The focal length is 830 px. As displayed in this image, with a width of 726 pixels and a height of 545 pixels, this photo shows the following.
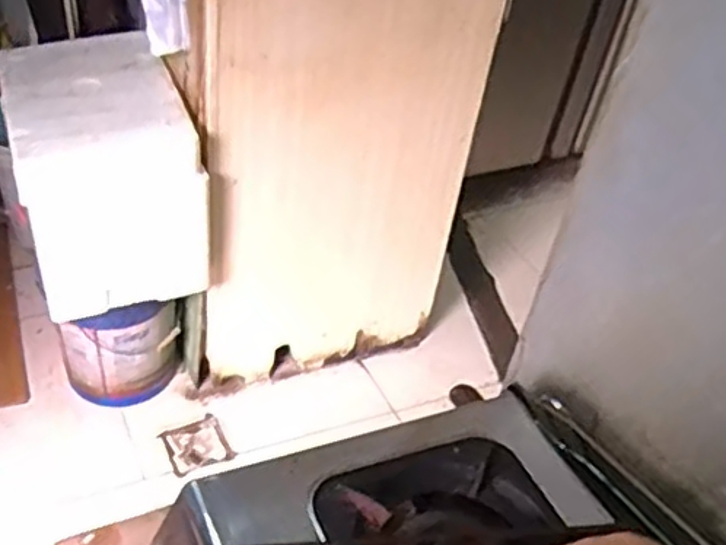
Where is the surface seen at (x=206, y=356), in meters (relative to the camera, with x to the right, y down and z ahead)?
(-0.356, 0.190, 1.845)

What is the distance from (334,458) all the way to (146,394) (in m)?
1.246

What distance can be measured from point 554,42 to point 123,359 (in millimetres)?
1268

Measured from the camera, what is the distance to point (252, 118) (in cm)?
147.9

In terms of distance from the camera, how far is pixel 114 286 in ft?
5.116

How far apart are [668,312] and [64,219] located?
1.065 meters

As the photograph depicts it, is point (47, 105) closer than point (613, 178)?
No

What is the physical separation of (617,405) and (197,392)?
1288 millimetres

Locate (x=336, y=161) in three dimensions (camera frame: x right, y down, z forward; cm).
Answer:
(-5.9, -20.6, 160.9)

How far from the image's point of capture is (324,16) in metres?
1.416

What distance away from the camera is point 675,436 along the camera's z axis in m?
0.740

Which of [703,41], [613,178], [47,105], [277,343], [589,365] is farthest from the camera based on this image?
[277,343]

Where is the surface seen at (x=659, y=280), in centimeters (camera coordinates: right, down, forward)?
(22.6, 1.0, 71.3)

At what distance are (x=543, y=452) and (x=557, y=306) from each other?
13.6 centimetres

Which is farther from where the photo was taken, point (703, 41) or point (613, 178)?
point (613, 178)

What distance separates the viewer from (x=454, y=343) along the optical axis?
2.136 meters

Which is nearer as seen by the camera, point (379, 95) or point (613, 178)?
point (613, 178)

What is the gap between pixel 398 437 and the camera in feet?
2.357

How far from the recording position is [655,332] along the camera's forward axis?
2.401 feet

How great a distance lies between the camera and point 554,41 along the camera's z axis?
2.155 m

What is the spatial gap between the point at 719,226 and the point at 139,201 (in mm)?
1053

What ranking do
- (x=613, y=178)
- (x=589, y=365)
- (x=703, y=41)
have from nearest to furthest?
1. (x=703, y=41)
2. (x=613, y=178)
3. (x=589, y=365)

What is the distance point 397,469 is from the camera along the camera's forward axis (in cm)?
70.2
